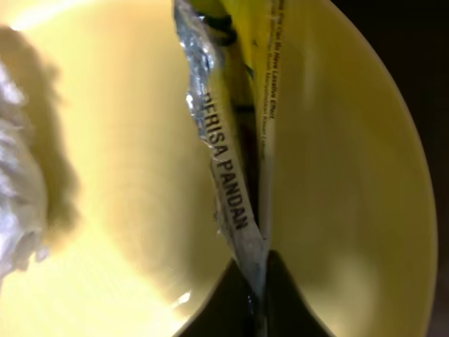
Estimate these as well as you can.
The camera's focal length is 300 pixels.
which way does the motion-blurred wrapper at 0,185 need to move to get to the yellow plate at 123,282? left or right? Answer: right
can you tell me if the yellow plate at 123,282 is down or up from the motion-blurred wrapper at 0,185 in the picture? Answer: down
